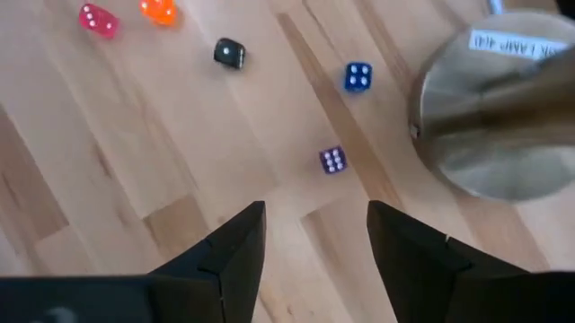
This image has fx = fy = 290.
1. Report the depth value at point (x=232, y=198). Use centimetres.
Roughly 18.1 centimetres.
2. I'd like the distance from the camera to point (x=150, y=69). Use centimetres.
Roughly 18.0 centimetres.
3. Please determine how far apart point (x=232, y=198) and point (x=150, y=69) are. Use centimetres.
Roughly 9.5 centimetres.
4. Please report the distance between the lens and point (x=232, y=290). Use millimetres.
Roughly 66 millimetres.
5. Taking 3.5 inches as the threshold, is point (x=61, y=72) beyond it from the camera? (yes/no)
Yes.
